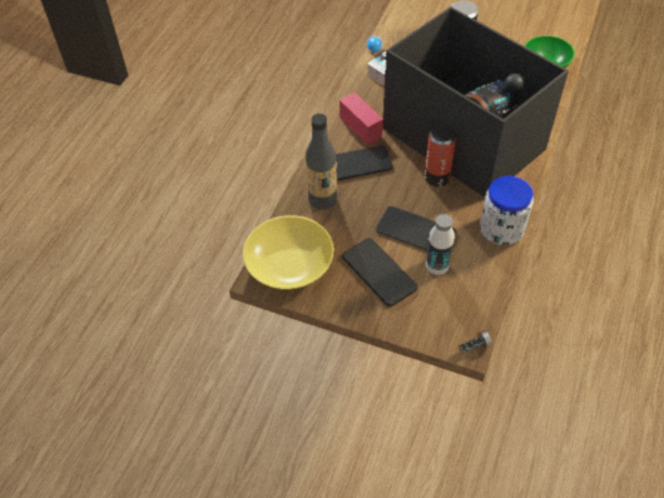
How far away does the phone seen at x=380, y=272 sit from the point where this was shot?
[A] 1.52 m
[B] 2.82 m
A
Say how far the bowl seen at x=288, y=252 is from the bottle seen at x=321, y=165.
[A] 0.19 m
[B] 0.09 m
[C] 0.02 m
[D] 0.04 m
A
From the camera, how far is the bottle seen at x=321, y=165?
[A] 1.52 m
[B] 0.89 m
A
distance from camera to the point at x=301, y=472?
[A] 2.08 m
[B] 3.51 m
A
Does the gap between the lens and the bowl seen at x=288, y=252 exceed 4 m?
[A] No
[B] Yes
A
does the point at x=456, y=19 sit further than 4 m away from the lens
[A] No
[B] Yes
A
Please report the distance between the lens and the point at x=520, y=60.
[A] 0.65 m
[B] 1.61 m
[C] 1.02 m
B
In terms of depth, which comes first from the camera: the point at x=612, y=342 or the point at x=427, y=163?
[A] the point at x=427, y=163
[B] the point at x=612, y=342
A
